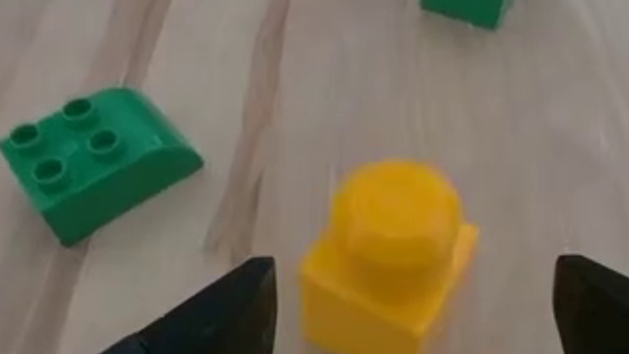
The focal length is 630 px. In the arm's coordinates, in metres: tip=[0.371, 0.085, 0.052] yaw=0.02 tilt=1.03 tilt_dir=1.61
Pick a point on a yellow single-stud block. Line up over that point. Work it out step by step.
Yellow single-stud block: pixel (386, 260)
Going straight down, the gripper lands at: (412, 295)
Error right in the picture ~ -0.005 m
Error up in the picture ~ 0.002 m
Picture right, in the arm's axes = (cos(yaw), sin(yaw)) = (cos(0.02), sin(0.02)) = (1.000, 0.020)
Picture up, in the arm's axes = (-sin(yaw), cos(yaw)) = (-0.020, 1.000)
Move = error right * picture right + error up * picture up = -0.005 * (1.000, 0.020) + 0.002 * (-0.020, 1.000) = (-0.005, 0.002) m
Goal = tip + move = (0.371, 0.085) + (-0.005, 0.002) = (0.366, 0.087) m
Length of the move = sqrt((-0.005)**2 + 0.002**2) = 0.005 m
Lined up to begin with (within 0.02 m)? 0.005 < 0.02, so yes
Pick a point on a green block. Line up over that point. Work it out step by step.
Green block: pixel (103, 153)
Going straight down, the gripper lands at: (412, 295)
Error right in the picture ~ -0.076 m
Error up in the picture ~ 0.052 m
Picture right, in the arm's axes = (cos(yaw), sin(yaw)) = (cos(0.02), sin(0.02)) = (1.000, 0.020)
Picture up, in the arm's axes = (-sin(yaw), cos(yaw)) = (-0.020, 1.000)
Move = error right * picture right + error up * picture up = -0.076 * (1.000, 0.020) + 0.052 * (-0.020, 1.000) = (-0.077, 0.050) m
Goal = tip + move = (0.371, 0.085) + (-0.077, 0.050) = (0.294, 0.135) m
Length of the move = sqrt((-0.077)**2 + 0.050**2) = 0.092 m
Lined up to begin with (within 0.02 m)? 0.092 >= 0.02, so no
